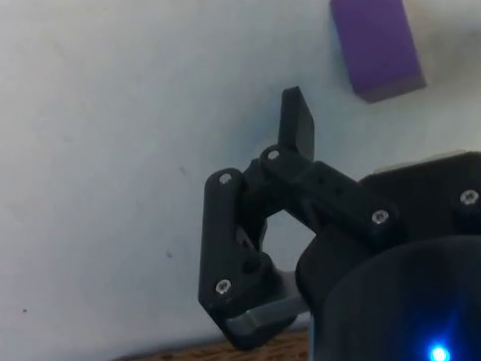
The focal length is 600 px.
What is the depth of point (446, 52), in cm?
26.9
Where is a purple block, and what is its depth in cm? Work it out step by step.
Pixel: (369, 13)
Edge pixels: (342, 50), (410, 30)
Span in pixels = sqrt((410 - 342)^2 + (50 - 30)^2) = 71 px
Real span: about 2.8 cm
Distance from the camera = focal length * real span / span in pixels = 600 * 2.8 / 71 = 23.7 cm
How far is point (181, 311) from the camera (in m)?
0.393
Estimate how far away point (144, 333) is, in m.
0.408
